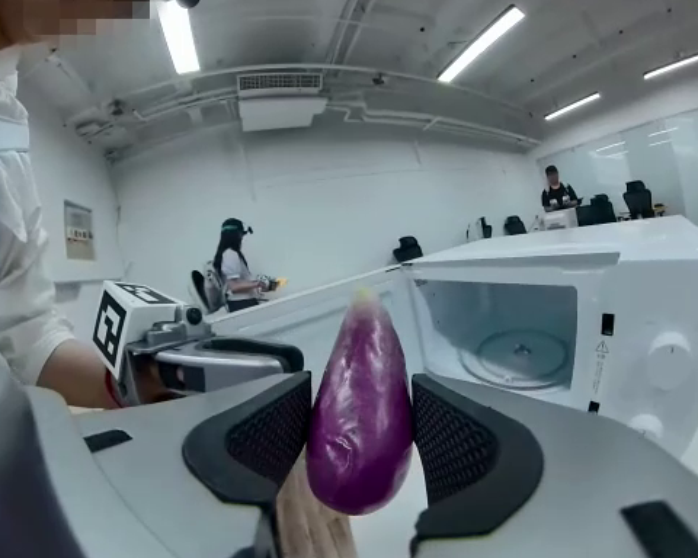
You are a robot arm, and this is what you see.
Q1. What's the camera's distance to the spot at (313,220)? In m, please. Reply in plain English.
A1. The z-distance from the camera to the spot at (313,220) is 2.61 metres.

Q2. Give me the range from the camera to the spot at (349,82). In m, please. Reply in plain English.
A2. Relative to the camera, the spot at (349,82) sits at a depth of 2.17 metres.

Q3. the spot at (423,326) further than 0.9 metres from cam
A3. No.

